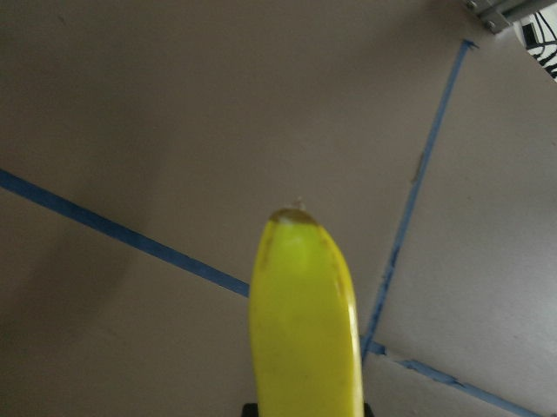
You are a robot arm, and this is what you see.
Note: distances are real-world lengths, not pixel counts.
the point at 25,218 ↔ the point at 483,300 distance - 41 cm
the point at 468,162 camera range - 42 cm
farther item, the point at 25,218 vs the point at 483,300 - The point at 483,300
